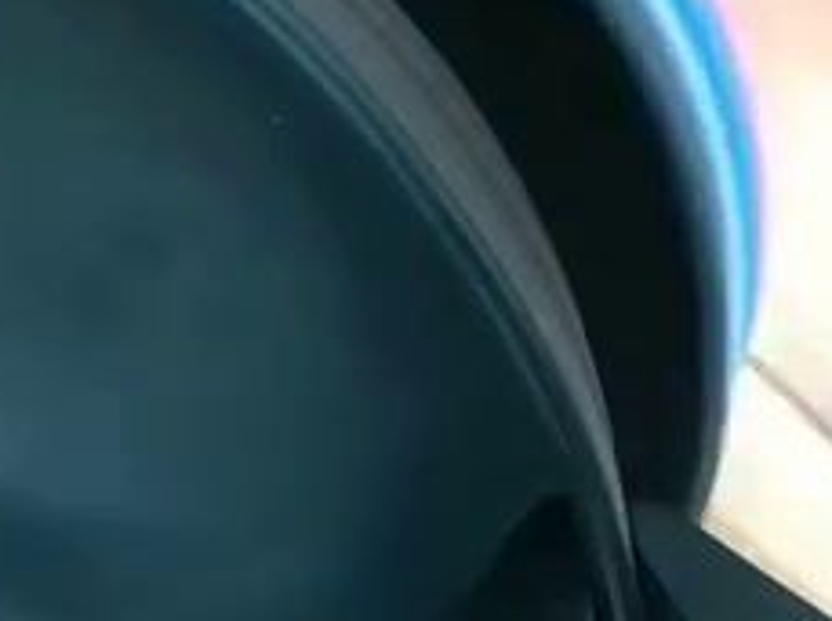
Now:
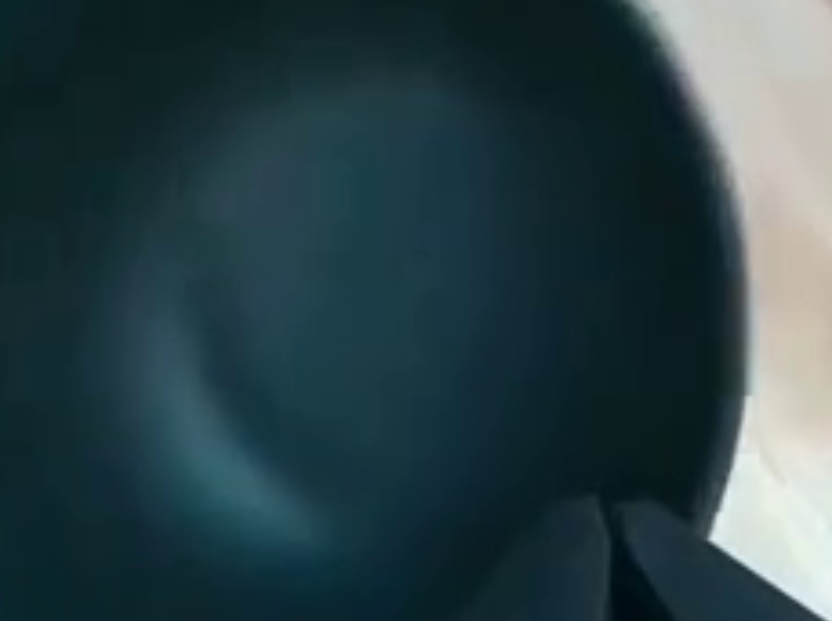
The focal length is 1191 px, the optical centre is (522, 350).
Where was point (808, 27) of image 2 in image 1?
out of view
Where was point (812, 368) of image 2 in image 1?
out of view
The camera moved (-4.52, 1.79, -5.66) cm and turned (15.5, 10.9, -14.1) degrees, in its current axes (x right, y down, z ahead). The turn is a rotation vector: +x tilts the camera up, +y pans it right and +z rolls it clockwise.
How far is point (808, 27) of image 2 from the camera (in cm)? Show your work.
In image 1: out of view, so can't triangulate
Depth ≈ 30.4 cm
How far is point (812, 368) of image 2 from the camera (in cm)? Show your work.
In image 1: out of view, so can't triangulate
Depth ≈ 31.1 cm
